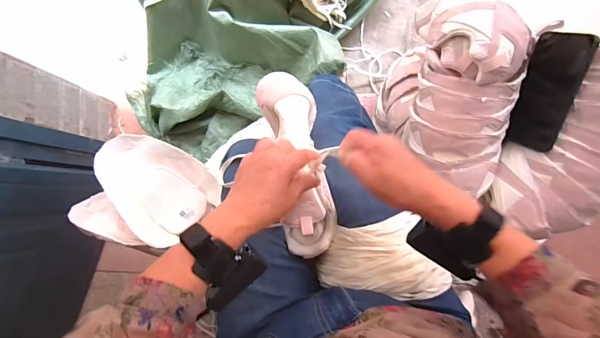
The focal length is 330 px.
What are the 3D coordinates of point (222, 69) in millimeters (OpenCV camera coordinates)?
(-216, -279, 925)

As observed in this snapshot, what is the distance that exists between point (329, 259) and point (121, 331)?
0.930 ft

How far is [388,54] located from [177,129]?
62.1cm

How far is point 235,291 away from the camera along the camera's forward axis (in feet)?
1.097

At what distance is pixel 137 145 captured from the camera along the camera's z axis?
22.50 inches

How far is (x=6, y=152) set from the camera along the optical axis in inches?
24.66

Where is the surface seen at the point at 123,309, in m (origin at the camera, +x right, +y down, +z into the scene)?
(-0.141, 0.113, 0.264)

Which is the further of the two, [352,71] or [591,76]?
[352,71]

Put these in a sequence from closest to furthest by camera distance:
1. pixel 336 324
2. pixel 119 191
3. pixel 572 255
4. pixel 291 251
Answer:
pixel 336 324
pixel 291 251
pixel 119 191
pixel 572 255

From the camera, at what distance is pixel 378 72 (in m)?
0.941

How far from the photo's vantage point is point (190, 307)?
0.290 metres

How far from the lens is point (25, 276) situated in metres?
0.710

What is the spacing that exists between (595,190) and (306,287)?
0.450m

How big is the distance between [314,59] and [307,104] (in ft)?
1.288

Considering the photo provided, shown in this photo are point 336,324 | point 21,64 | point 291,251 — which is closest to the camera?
point 336,324

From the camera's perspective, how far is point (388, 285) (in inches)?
16.44

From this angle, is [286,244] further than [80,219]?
No

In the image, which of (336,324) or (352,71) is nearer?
(336,324)

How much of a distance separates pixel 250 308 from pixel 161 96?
652mm

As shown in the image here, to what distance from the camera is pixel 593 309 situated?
248 mm

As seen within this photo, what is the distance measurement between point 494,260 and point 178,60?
0.906m

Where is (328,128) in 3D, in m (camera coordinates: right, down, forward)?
(0.043, -0.061, 0.496)

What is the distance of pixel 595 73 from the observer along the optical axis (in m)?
0.456
